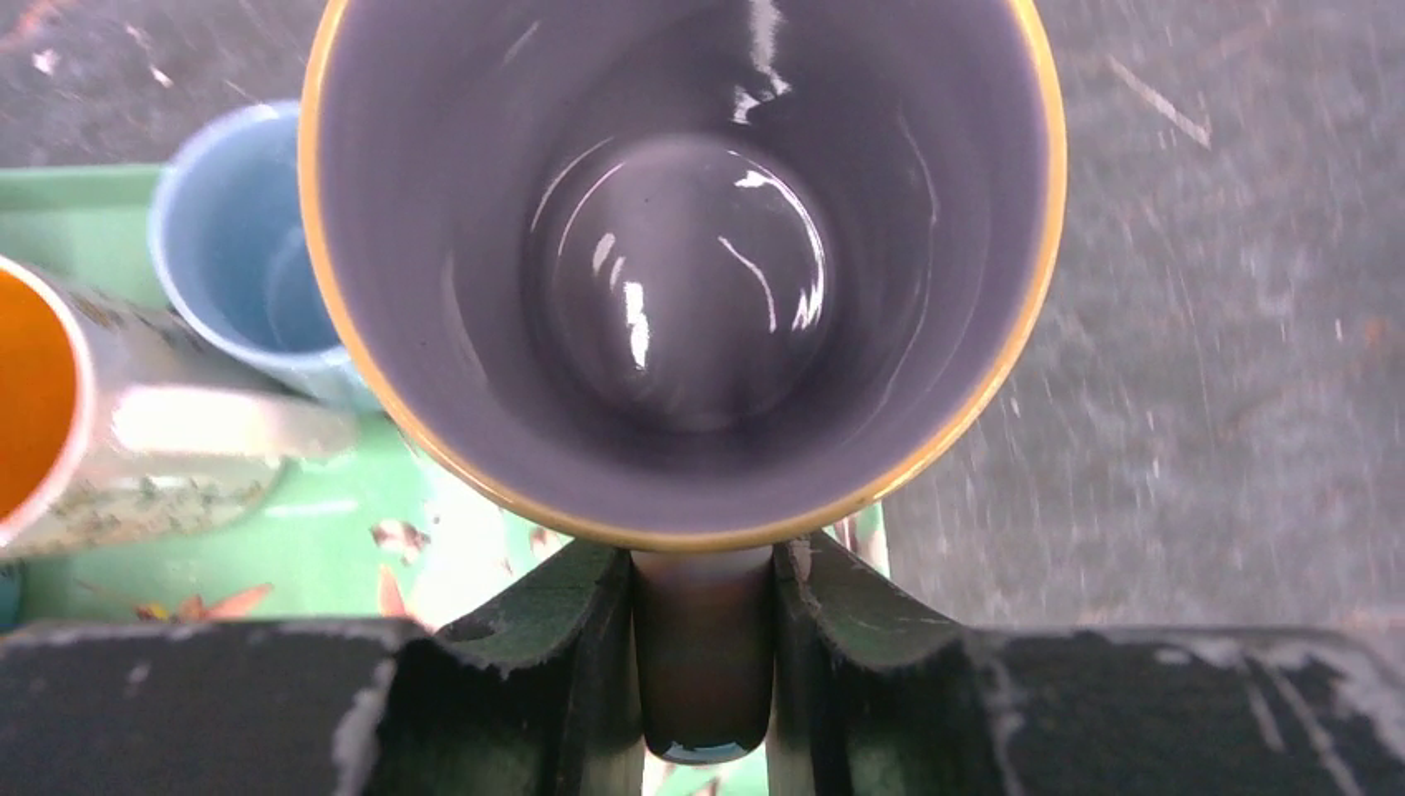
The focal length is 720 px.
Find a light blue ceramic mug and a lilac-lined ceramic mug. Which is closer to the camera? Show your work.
Light blue ceramic mug: at (226, 241), depth ≈ 25.8 cm
Lilac-lined ceramic mug: at (685, 216), depth ≈ 13.4 cm
Depths: 13.4 < 25.8
Answer: lilac-lined ceramic mug
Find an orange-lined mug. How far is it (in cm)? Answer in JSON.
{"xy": [148, 430], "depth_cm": 19.9}
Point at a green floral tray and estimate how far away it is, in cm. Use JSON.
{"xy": [373, 539], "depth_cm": 30.7}
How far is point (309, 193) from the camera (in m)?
0.078
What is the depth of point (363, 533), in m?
0.306
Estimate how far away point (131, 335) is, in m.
0.211
